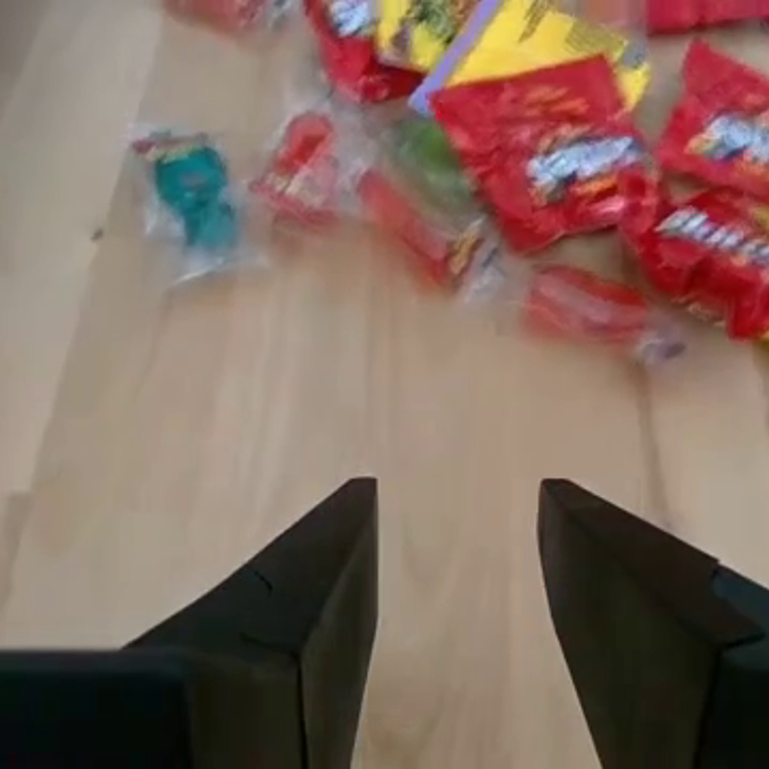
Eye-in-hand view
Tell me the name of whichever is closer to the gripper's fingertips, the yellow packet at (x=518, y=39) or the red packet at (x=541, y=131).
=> red packet
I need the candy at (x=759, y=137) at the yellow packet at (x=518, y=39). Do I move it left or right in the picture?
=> left
